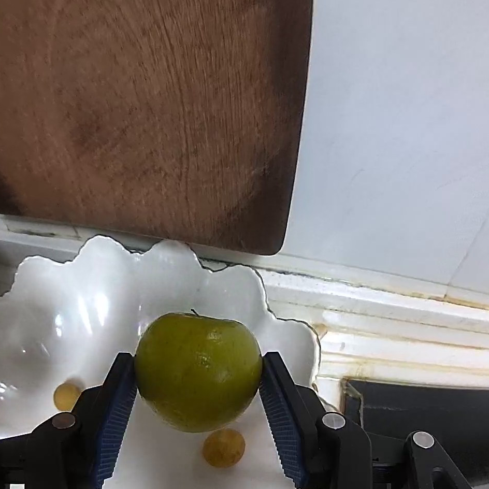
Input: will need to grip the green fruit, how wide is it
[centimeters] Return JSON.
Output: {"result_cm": 4.4}
